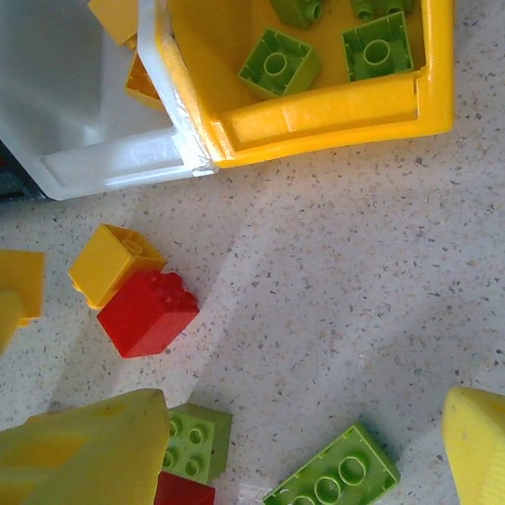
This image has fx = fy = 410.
The TCP must translate sideways to align with the yellow bin at (202, 39), by 4.8 cm to the left.
From the end effector fingertips to the green lego at (197, 451) it is 14.9 cm.
As far as I can tell, the yellow bin at (202, 39) is 19.6 cm from the camera.
